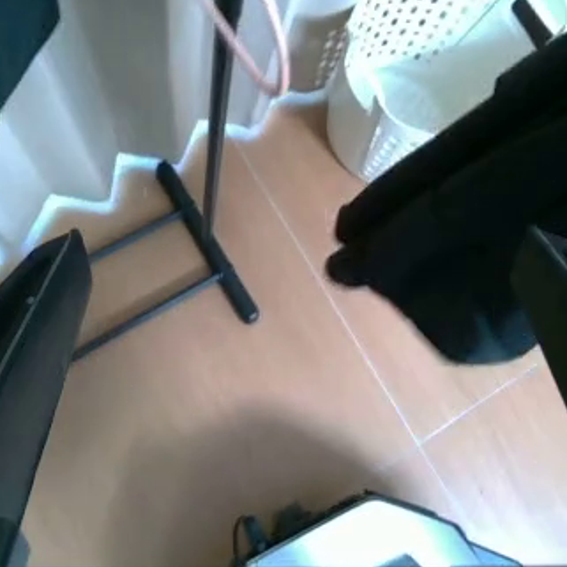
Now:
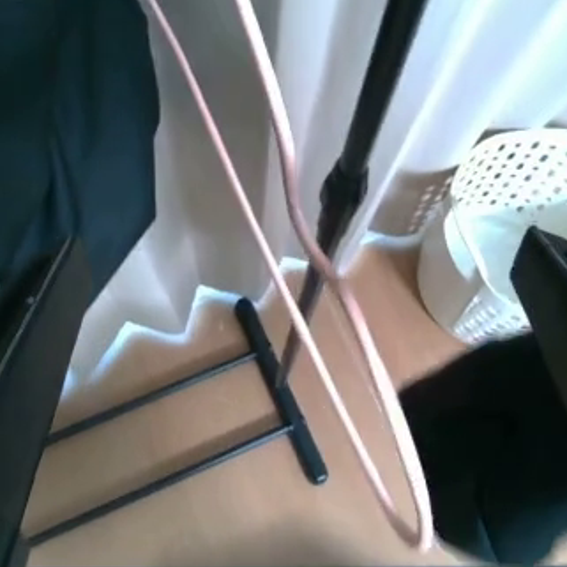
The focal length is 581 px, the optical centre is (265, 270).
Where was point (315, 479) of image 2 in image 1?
[247, 318]
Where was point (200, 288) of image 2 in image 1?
[120, 156]
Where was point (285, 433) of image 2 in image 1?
[215, 280]
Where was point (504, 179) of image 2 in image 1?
[400, 25]
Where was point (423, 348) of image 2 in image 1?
[337, 194]
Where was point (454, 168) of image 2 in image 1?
[351, 10]
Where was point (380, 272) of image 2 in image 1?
[293, 131]
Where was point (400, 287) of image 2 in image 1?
[311, 141]
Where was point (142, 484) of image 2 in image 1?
[87, 342]
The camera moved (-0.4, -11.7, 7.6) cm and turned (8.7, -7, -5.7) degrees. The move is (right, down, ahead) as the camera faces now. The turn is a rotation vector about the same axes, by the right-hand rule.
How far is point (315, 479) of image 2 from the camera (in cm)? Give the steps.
In image 1: (247, 318)
Lens distortion: small
Corrected for the turn = (247, 318) rotated by (-8.7, 7, 5.7) degrees = (309, 410)
Parallax in y = 410 - 479 = -69 px
Pixels from centre = 410 - 270 = 140 px
Depth = (focal length * move down - pixels from centre * move ahead) / parallax = (581 * (-11.7) - 140 * 7.6) / (-69) = (-6797.7 - 1064) / (-69) = -7861.7 / (-69) = 113.9 cm
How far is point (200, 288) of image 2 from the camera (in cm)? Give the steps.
In image 1: (120, 156)
Lens distortion: small
Corrected for the turn = (120, 156) rotated by (-8.7, 7, 5.7) degrees = (203, 237)
Parallax in y = 237 - 288 = -51 px
Pixels from centre = 237 - 270 = -33 px
Depth = (focal length * move down - pixels from centre * move ahead) / parallax = (581 * (-11.7) - (-33) * 7.6) / (-51) = (-6797.7 - (-250.8)) / (-51) = -6546.9 / (-51) = 128.4 cm
